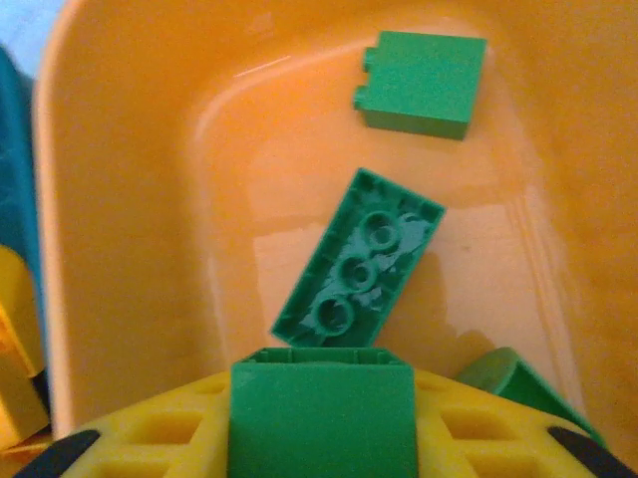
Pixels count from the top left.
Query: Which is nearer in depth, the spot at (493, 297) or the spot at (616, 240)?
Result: spot at (616, 240)
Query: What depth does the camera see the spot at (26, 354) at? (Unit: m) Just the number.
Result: 0.17
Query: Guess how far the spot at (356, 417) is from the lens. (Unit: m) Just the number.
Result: 0.06
